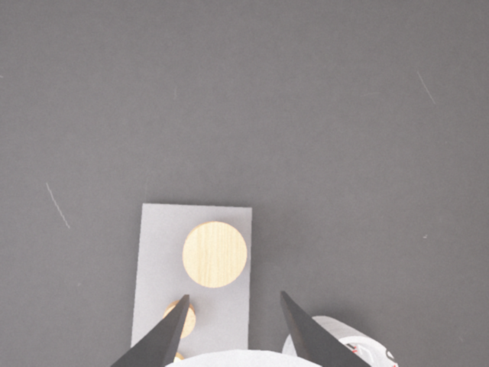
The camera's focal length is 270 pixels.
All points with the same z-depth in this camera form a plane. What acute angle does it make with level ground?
13 degrees
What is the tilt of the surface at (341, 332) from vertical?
3 degrees
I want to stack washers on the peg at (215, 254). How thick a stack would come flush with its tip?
3.1 centimetres
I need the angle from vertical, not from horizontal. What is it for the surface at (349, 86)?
90 degrees
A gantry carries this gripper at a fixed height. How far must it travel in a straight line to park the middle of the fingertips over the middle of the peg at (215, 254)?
2.0 centimetres
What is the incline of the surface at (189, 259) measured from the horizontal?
0 degrees
